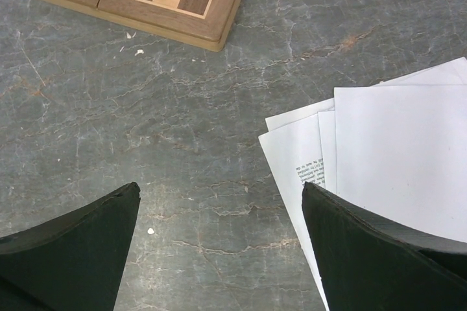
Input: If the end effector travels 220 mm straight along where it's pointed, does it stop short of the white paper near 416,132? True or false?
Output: false
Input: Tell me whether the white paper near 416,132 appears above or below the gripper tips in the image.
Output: above
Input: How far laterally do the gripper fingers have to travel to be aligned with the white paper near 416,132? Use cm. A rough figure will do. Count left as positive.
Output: -20
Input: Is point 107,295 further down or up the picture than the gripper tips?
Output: down
